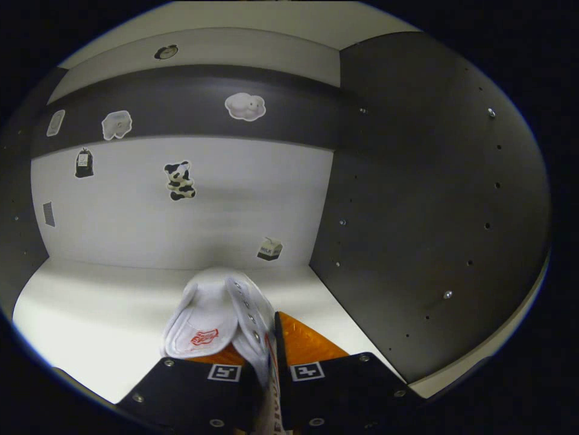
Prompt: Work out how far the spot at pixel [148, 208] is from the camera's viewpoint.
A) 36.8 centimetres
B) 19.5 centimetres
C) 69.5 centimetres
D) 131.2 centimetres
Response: B)

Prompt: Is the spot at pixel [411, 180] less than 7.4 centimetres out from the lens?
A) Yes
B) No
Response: B)

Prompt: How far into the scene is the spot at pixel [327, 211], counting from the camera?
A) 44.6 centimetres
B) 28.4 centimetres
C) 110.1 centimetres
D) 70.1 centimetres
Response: B)

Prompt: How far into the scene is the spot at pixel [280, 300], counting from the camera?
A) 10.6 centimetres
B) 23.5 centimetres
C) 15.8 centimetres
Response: B)

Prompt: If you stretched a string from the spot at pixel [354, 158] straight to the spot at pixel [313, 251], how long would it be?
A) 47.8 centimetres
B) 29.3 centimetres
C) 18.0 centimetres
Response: C)

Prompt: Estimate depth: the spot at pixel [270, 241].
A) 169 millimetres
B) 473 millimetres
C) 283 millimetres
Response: C)

